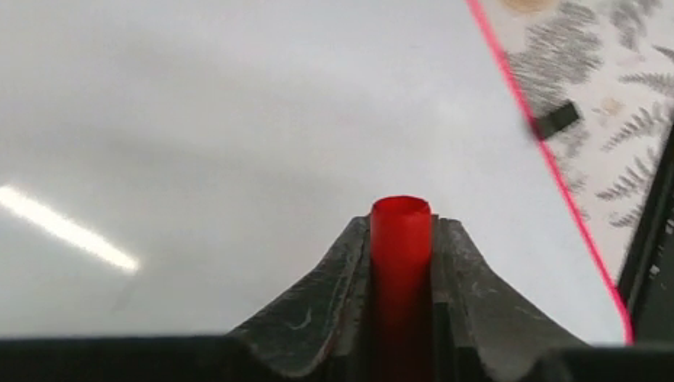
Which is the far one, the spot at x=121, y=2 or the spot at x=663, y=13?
spot at x=663, y=13
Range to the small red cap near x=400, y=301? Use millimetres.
111
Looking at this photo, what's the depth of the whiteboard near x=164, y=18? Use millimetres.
243
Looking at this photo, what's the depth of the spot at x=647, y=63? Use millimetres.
352
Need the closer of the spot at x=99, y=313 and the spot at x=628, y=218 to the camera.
spot at x=99, y=313
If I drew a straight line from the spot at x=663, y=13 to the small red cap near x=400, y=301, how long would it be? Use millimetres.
323
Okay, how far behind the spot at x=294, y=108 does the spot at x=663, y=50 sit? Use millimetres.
83
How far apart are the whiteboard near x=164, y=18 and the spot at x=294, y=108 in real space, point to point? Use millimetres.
61
